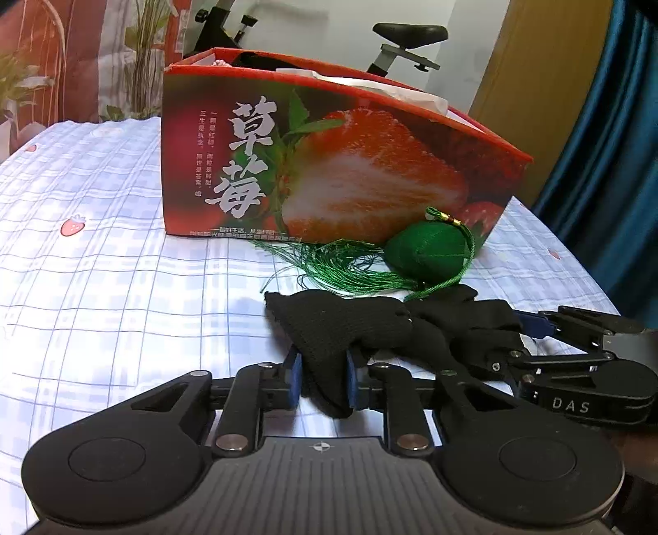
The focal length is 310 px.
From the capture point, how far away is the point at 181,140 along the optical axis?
16.5 centimetres

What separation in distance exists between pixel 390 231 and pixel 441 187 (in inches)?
2.24

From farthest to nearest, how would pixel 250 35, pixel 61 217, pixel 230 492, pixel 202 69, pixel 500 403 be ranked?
pixel 250 35
pixel 61 217
pixel 202 69
pixel 500 403
pixel 230 492

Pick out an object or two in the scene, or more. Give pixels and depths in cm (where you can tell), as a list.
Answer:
- table (103,255): 18.3 cm
- blue curtain (617,144)
- black glove (362,324): 15.6 cm
- red strawberry box (337,164): 19.9 cm
- tassel (432,251): 21.9 cm

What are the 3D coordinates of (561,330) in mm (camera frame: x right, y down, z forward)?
(197, 43, 192)

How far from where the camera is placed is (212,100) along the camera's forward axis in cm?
15.2

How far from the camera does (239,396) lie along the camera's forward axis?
0.08 metres

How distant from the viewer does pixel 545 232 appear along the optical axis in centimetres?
44.3

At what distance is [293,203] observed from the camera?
0.712ft

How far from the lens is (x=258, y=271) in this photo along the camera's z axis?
21.3 centimetres

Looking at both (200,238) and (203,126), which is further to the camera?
(200,238)

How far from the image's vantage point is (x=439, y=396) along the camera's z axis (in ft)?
0.28

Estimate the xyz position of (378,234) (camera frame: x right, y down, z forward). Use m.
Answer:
(0.047, -0.036, 0.251)

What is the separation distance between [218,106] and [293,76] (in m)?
0.05

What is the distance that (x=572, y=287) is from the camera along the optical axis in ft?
1.06

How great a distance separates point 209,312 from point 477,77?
0.99m

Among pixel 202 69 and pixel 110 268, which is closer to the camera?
pixel 202 69

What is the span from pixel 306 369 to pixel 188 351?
0.222 ft
